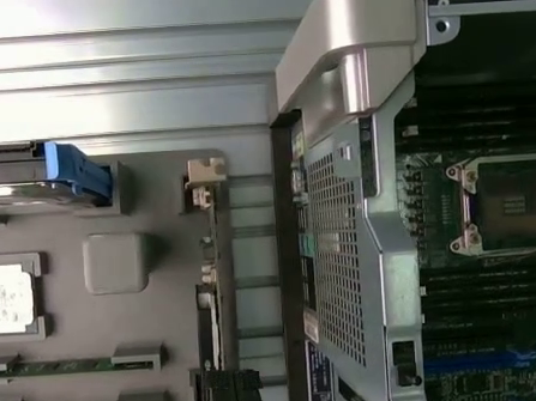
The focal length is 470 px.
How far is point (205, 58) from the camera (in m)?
0.366
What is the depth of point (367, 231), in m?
0.213
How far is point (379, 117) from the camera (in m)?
0.215
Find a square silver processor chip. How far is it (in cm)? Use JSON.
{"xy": [1, 290], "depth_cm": 34.5}
